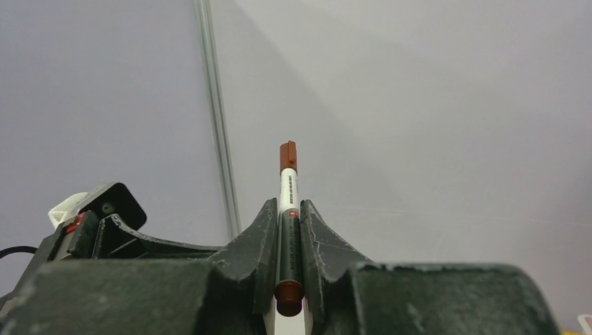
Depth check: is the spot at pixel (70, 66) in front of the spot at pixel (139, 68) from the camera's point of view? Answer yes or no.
yes

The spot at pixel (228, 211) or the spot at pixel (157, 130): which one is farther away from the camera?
spot at pixel (228, 211)

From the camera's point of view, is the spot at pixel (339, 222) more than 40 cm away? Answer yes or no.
yes

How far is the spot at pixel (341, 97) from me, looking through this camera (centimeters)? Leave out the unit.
71.6

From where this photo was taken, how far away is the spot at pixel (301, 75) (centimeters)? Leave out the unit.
74.7

